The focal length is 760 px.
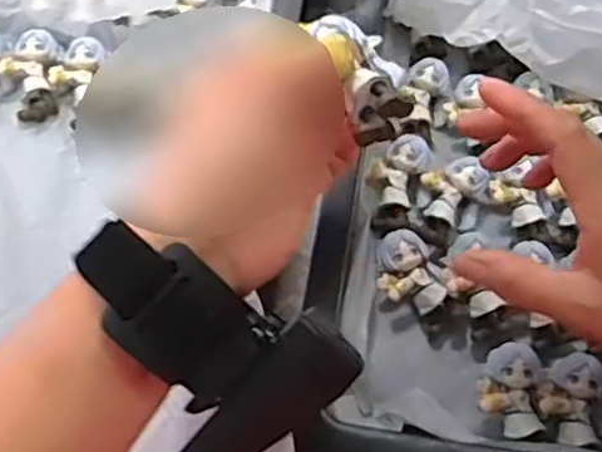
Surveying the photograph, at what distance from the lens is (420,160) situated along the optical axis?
0.473m

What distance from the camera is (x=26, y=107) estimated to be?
0.506 m

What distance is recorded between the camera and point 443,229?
1.526 ft

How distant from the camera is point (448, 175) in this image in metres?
0.475

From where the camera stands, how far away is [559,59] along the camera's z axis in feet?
1.575

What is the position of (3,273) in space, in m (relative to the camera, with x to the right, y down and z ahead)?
(-0.163, 0.025, 0.431)

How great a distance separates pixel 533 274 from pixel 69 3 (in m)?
0.367

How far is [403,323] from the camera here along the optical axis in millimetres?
456

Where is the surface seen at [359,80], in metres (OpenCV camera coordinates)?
(0.023, -0.058, 0.297)

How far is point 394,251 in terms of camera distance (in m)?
0.451

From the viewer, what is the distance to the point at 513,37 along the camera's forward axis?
477 millimetres

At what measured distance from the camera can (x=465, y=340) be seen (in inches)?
17.73

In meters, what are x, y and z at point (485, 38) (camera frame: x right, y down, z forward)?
(0.121, -0.123, 0.485)

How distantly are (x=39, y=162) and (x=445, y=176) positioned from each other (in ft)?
0.843
